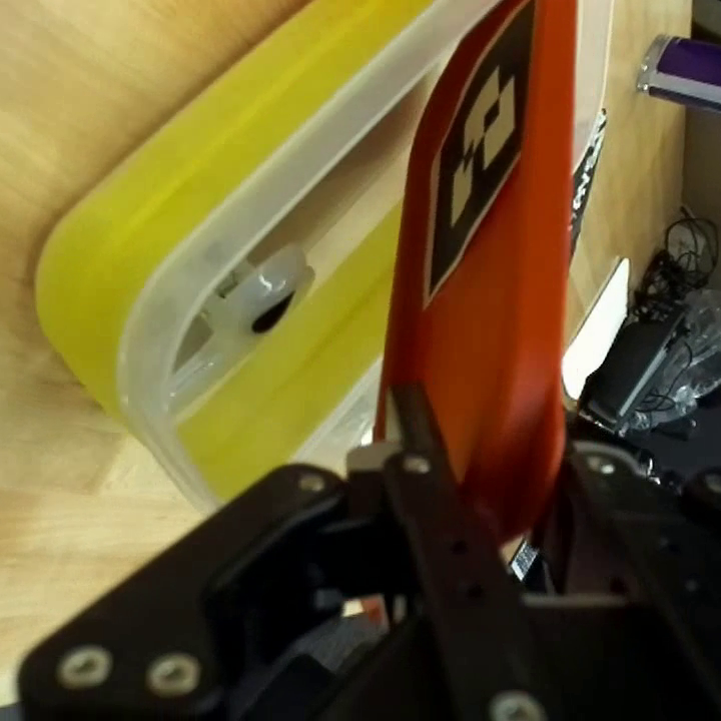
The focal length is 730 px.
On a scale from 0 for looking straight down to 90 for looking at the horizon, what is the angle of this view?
63°
